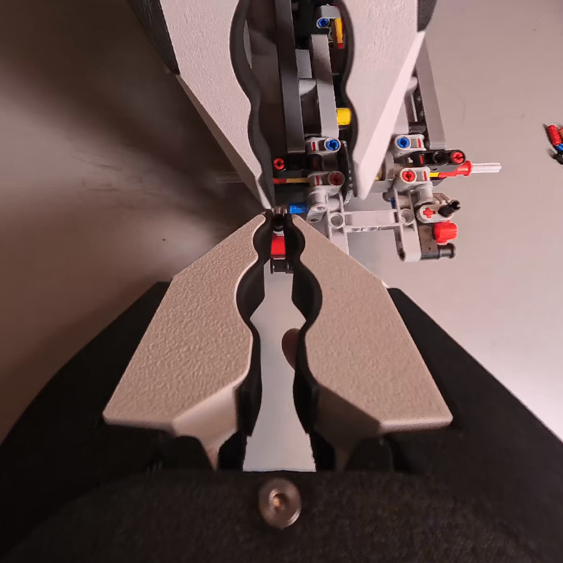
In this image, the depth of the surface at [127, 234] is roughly 164 mm.
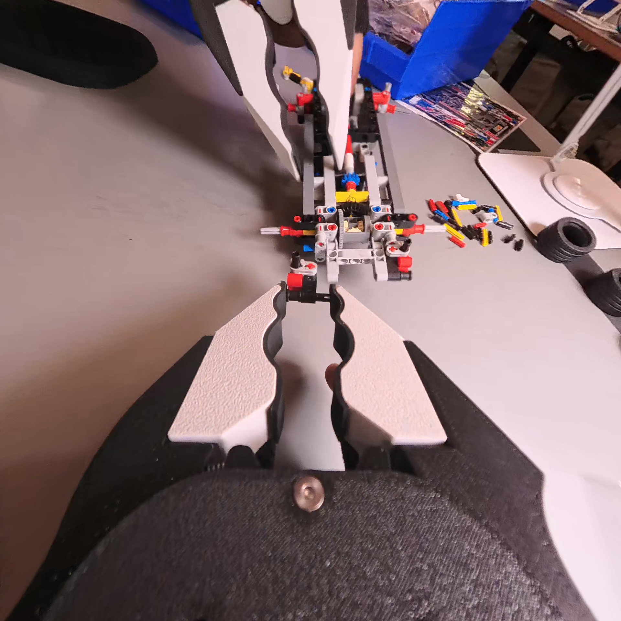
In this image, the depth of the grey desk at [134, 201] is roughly 210 mm.
